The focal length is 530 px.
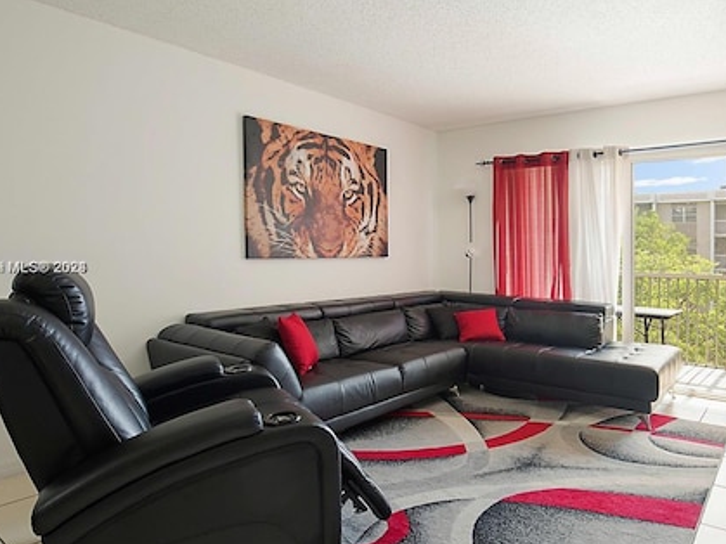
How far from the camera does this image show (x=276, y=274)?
4.28 meters

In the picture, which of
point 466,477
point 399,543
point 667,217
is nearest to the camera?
point 399,543

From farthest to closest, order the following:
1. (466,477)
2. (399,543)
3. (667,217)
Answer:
(667,217) > (466,477) > (399,543)

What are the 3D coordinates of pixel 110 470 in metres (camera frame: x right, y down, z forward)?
(-0.70, 0.55, 1.57)

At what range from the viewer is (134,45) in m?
3.42

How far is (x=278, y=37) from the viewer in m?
3.36

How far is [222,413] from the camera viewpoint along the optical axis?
5.64ft

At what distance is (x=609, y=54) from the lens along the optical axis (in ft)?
11.0

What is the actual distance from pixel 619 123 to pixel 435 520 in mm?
3816

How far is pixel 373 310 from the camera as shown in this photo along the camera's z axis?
14.9 ft

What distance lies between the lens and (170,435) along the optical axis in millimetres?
1650

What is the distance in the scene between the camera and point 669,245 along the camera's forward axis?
4.86 meters

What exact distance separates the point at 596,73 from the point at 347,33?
6.14 feet

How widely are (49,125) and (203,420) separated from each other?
7.42ft

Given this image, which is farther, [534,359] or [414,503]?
[534,359]

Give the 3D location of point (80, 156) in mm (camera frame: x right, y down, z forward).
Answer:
(-1597, -660, 3234)

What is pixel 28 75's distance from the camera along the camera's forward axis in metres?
3.05

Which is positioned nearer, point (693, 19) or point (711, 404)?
point (693, 19)

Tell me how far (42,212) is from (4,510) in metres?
1.50

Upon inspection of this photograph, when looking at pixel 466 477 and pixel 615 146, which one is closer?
pixel 466 477

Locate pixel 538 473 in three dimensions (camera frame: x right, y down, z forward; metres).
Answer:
(0.94, 1.08, 2.76)

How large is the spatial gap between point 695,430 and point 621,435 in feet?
1.78

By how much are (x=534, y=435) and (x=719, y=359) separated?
9.77 ft
